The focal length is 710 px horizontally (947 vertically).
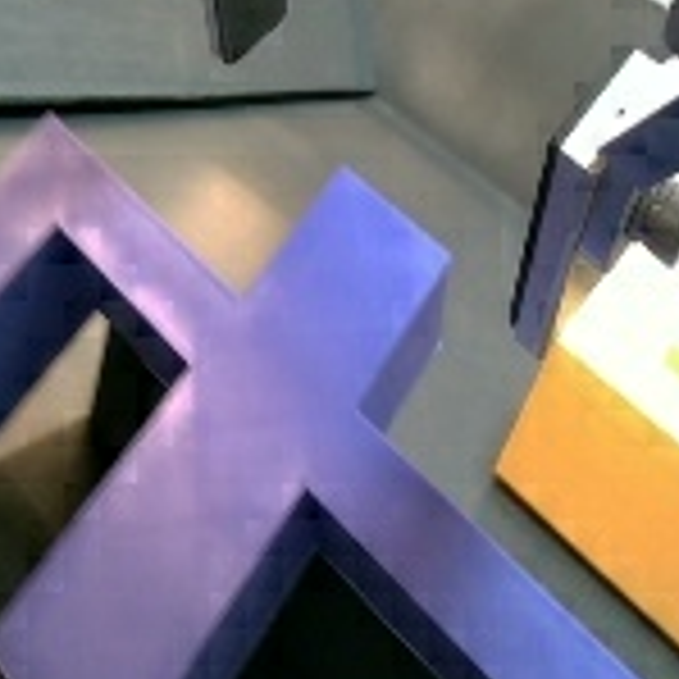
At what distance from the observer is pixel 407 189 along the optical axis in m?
0.485

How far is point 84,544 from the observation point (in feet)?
0.432

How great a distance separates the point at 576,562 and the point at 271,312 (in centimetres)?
17.8

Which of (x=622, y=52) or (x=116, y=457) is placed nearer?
(x=116, y=457)

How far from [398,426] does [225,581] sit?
0.541 ft

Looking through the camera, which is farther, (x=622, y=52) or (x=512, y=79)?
(x=512, y=79)

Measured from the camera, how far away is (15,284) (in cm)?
15.4

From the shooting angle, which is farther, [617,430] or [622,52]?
[622,52]

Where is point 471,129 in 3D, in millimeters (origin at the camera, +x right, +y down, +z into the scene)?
(106, -126, 563)

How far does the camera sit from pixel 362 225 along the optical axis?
0.503 ft

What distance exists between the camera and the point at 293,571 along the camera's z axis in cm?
14.8

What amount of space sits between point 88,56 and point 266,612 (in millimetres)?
275

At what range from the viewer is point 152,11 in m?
0.391

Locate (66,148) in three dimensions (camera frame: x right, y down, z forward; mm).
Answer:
(-64, -34, 164)

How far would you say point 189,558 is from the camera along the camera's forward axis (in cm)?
13.0

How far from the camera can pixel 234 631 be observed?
0.134 meters

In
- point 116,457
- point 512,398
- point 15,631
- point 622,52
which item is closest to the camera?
point 15,631

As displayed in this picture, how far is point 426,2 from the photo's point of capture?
57.4cm

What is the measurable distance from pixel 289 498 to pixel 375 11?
0.517 meters

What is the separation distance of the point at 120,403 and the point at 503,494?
0.514 feet

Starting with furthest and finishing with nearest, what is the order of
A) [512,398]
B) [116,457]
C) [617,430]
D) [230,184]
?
[230,184] > [512,398] > [617,430] > [116,457]

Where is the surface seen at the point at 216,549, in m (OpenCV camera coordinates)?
(-0.022, 0.028, 0.130)

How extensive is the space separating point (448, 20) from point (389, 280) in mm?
463
